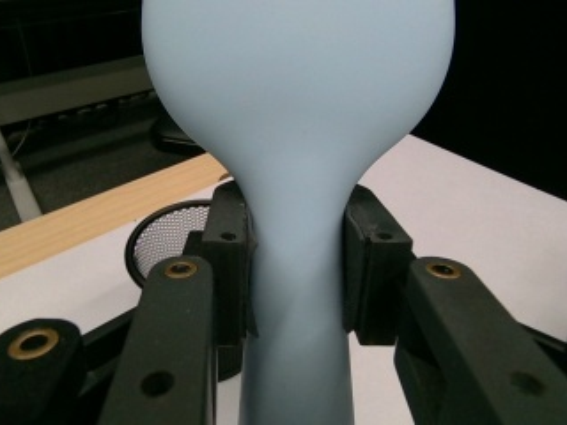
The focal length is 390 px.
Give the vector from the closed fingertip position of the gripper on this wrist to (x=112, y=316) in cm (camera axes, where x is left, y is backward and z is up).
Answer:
(14.4, -19.5, -8.3)

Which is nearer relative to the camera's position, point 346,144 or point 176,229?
point 346,144

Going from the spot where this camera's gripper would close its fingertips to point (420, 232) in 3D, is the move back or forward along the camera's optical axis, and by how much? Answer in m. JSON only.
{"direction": "forward", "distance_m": 0.294}

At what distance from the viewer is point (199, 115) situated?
0.09 meters

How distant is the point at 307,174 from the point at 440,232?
35.2 centimetres

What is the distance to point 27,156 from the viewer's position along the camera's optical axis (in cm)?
165.7

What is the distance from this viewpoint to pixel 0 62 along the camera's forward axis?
137.6 cm

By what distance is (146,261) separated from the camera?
24.9 centimetres

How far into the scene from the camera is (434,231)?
16.11 inches

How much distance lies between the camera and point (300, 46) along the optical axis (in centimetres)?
8.1

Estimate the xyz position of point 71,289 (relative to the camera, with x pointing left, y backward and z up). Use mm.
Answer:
(185, -325, -67)

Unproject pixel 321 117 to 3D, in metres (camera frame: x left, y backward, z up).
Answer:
(-0.009, -0.089, 0.022)

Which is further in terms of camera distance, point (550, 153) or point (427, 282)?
point (550, 153)

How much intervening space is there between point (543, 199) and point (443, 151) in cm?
13.3

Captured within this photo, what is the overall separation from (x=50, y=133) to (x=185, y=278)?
213.4 cm

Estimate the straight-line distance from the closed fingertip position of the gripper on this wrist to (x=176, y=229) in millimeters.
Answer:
175

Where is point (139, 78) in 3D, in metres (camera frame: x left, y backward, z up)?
(0.629, -1.638, 0.582)

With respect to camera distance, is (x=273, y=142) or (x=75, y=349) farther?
(x=273, y=142)

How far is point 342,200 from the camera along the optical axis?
0.324 feet

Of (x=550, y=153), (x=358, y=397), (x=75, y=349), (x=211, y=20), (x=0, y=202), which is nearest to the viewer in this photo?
(x=75, y=349)

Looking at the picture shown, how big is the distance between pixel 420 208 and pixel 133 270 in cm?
32.8

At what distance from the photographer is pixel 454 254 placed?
384mm

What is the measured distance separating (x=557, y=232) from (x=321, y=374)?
42.6 centimetres

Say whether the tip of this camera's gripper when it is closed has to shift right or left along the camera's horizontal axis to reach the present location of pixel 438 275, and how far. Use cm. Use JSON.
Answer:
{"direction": "right", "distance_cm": 2.5}

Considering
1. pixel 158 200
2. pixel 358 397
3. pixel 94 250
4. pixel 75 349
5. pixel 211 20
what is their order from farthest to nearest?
pixel 158 200, pixel 94 250, pixel 358 397, pixel 211 20, pixel 75 349

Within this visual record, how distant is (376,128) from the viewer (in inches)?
3.68

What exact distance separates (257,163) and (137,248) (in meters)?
0.17
